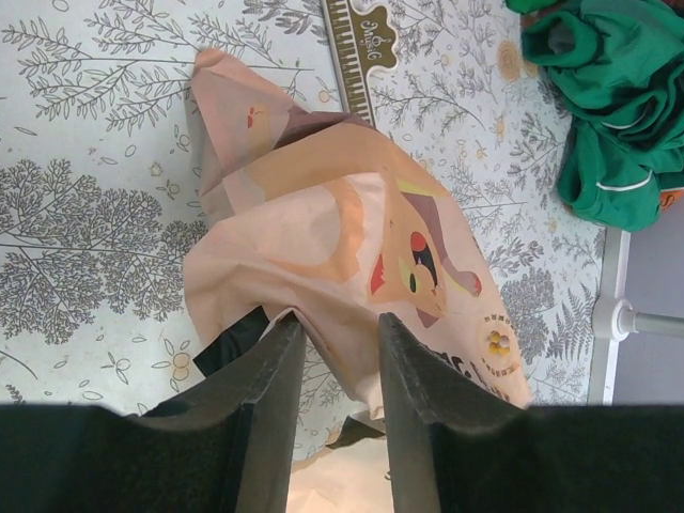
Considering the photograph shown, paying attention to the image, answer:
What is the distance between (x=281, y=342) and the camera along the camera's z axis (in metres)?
0.11

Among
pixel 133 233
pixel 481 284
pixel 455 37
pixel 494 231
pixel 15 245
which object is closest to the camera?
pixel 15 245

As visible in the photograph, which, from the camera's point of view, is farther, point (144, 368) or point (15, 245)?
point (144, 368)

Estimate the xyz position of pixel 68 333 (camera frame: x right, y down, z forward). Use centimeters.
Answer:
(-13.8, 3.9, 23.3)

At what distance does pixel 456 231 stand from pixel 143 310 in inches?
7.43

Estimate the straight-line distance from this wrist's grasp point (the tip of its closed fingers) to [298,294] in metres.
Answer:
0.02

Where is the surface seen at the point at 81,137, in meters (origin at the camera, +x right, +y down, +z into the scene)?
(-0.131, -0.060, 0.232)

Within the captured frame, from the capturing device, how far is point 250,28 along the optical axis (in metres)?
0.28

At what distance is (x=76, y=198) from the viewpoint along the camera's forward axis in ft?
0.76

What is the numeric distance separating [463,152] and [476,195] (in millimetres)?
42

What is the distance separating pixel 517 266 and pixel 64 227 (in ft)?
1.33

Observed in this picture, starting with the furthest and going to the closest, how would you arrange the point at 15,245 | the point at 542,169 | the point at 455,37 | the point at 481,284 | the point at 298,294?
1. the point at 542,169
2. the point at 455,37
3. the point at 481,284
4. the point at 15,245
5. the point at 298,294

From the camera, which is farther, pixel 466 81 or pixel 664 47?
pixel 664 47

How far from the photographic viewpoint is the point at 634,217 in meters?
0.52

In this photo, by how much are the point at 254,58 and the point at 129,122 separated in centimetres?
8.8

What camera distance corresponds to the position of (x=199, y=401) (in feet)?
0.25

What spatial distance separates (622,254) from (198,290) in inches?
23.45

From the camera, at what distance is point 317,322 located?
0.518ft

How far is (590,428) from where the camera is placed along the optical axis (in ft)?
0.10

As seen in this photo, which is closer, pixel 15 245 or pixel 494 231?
pixel 15 245

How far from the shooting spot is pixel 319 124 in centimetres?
26.5

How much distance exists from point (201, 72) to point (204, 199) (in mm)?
72

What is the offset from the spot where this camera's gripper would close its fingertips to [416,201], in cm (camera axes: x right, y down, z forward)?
(4.1, -5.1, 10.9)

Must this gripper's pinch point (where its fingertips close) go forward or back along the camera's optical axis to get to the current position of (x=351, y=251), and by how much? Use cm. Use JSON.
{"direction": "forward", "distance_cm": 2.3}

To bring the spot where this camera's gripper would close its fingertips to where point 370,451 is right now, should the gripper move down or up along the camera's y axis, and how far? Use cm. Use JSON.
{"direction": "down", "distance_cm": 6.3}

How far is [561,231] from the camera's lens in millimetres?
526

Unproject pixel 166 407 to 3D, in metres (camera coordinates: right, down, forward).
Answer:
(-0.028, 0.024, 0.074)
